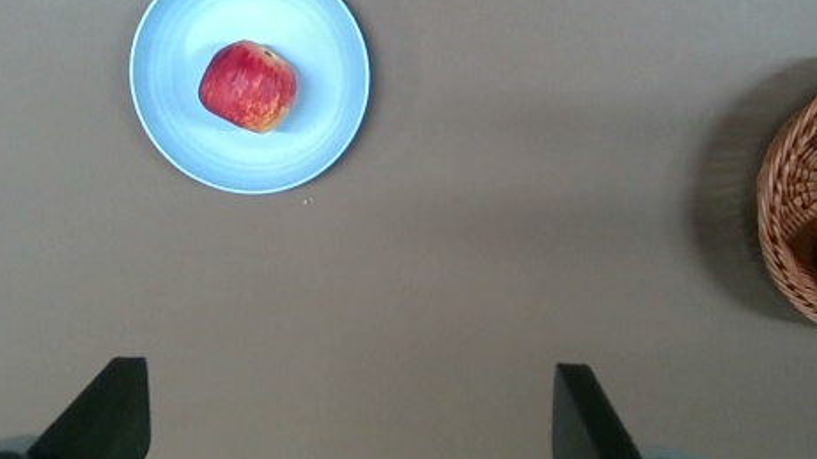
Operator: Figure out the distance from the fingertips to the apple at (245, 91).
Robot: 38.8 centimetres
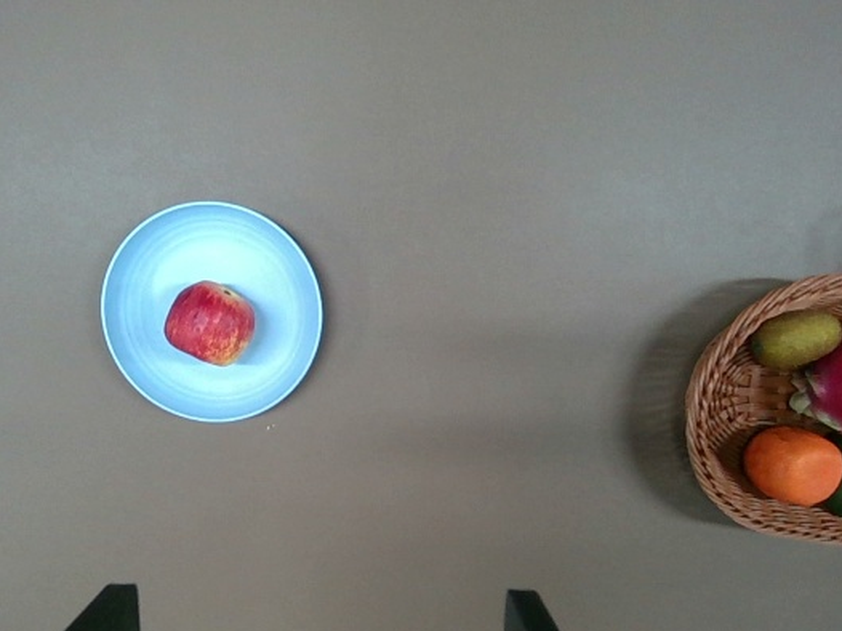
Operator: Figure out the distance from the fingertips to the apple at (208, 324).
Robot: 38.5 centimetres
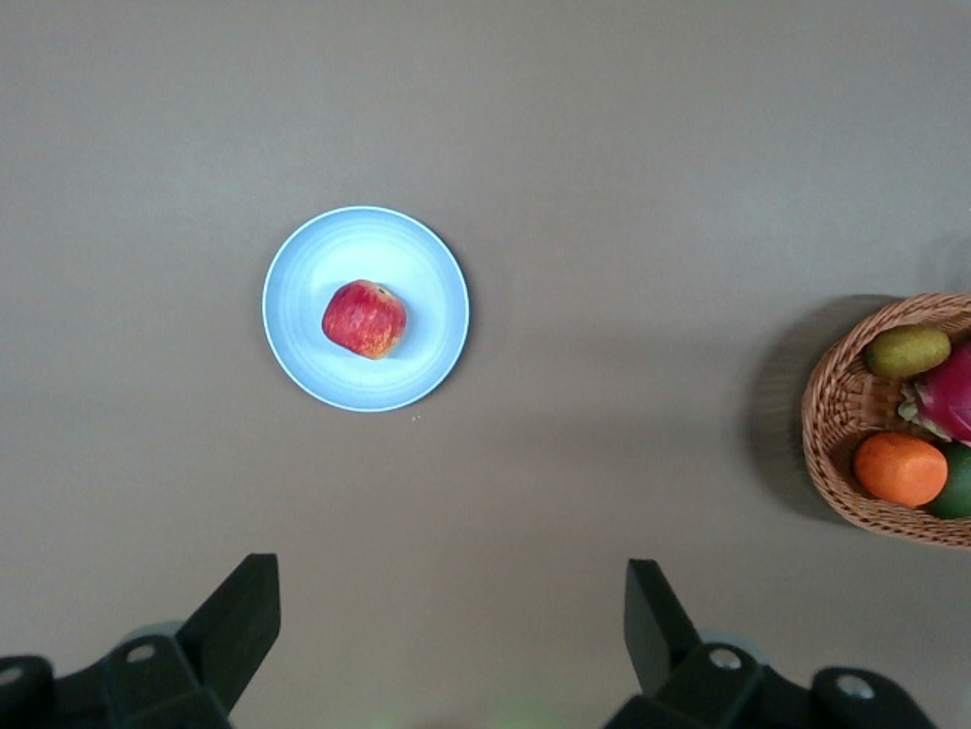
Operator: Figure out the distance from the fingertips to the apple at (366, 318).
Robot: 38.6 centimetres
